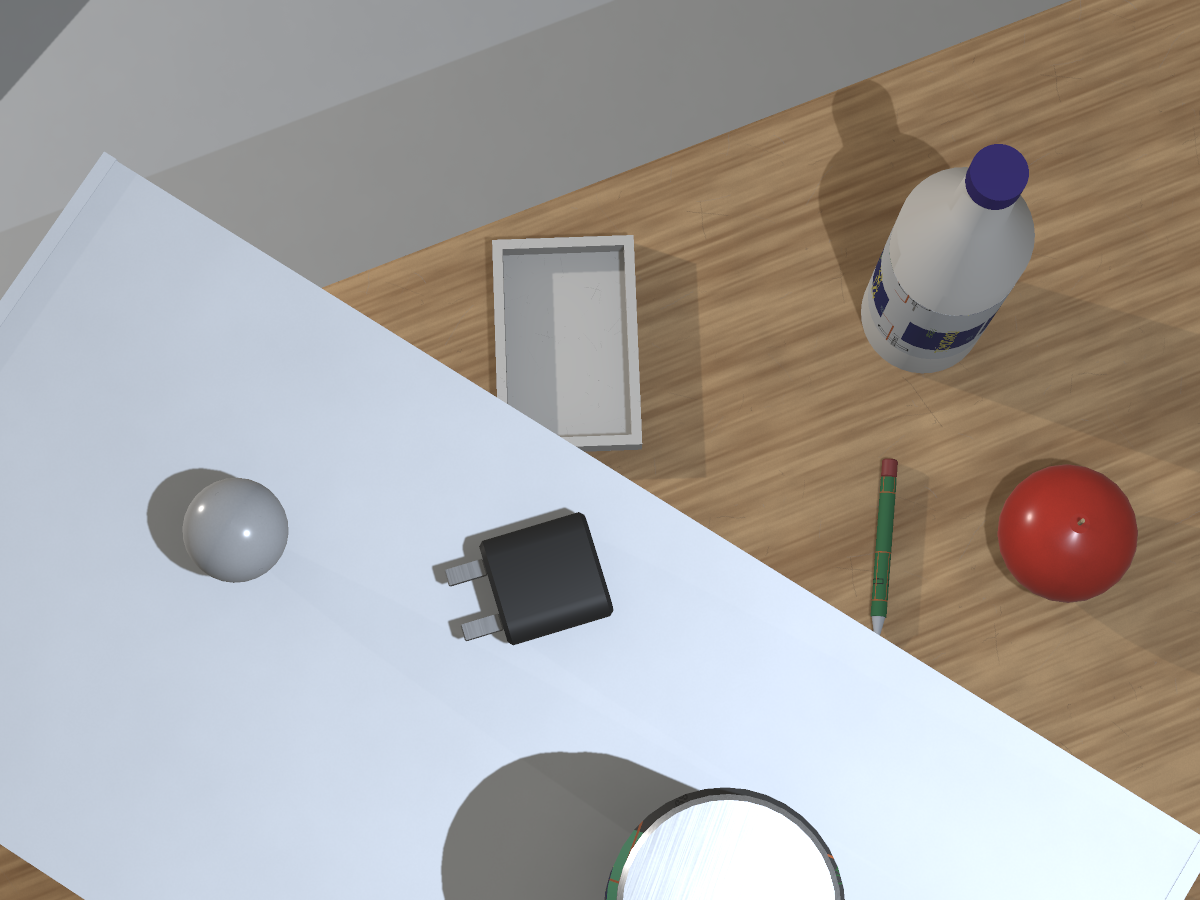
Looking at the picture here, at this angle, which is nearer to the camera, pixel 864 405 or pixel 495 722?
pixel 495 722

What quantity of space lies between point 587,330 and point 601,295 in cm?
2.4

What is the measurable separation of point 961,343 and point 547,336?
25.7cm

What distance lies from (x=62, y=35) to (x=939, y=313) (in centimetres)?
138.1

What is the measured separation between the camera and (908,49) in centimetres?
256.1

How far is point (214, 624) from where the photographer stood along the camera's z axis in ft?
3.226

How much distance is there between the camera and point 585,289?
158.8cm

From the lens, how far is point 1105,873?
96.8 cm

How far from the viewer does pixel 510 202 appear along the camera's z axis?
99.55 inches

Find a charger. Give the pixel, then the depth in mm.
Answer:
(538,580), 969 mm

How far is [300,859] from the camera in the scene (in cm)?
96.7

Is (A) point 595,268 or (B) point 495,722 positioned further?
(A) point 595,268

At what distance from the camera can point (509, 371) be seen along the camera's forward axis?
1.578 metres

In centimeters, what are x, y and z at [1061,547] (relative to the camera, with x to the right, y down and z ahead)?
(26.9, 5.7, 148.8)

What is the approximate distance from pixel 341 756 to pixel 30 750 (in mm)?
119

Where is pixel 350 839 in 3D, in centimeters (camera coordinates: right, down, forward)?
(-9.5, 14.8, 96.8)

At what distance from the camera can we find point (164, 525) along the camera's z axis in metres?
0.990

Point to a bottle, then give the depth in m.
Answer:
(950, 262), 1.377 m

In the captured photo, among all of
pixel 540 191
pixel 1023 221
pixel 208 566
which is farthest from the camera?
pixel 540 191
